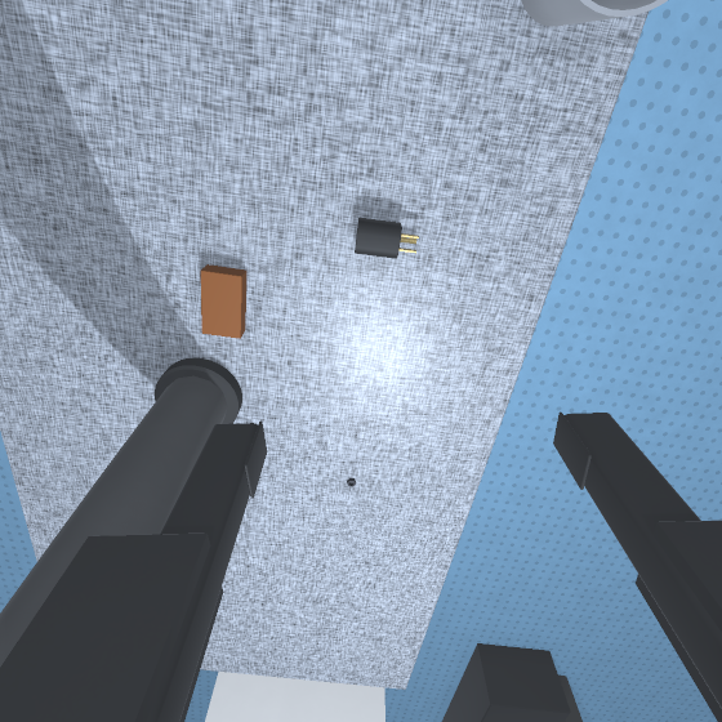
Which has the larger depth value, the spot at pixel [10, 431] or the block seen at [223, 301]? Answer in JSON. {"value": "spot at pixel [10, 431]"}
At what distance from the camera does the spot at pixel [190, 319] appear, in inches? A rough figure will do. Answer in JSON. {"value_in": 18}
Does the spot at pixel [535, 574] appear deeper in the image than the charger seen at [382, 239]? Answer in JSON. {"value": true}
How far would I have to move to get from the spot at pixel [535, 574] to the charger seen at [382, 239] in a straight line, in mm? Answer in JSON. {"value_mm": 1643}
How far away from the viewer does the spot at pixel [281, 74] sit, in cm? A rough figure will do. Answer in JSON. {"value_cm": 36}
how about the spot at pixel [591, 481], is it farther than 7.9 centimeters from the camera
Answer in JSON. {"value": true}
